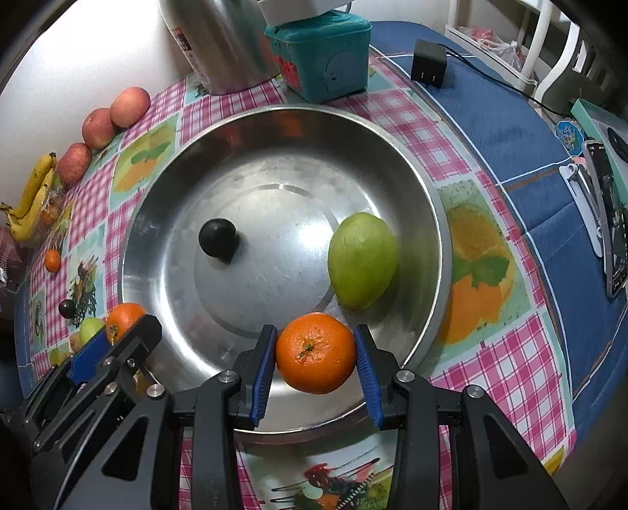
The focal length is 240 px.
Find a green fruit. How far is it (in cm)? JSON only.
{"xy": [363, 246], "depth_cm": 12.0}
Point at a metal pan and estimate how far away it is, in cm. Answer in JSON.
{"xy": [284, 172], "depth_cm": 17.8}
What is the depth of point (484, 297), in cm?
13.5
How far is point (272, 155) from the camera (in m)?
0.18
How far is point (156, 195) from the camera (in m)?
0.17
